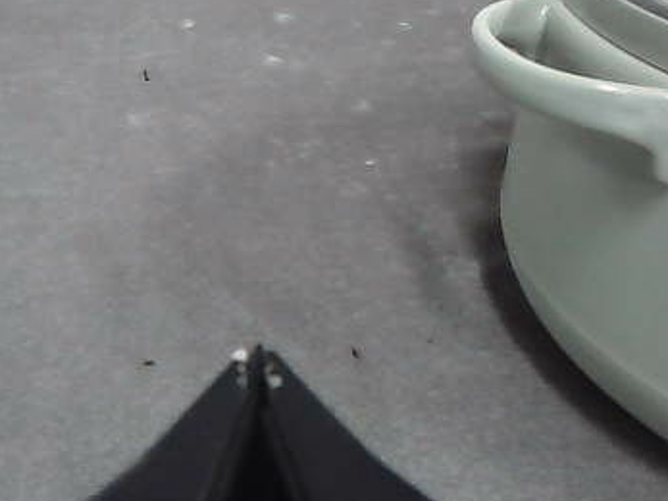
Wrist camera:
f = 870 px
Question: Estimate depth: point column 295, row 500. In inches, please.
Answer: 3.5 in

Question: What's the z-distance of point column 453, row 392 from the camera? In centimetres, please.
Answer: 30.2 cm

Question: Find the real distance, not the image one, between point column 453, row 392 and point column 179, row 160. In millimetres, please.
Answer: 188 mm

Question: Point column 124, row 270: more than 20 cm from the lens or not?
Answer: yes

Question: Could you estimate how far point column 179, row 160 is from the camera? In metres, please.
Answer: 0.420 m

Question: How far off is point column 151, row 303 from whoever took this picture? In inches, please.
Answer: 13.1 in

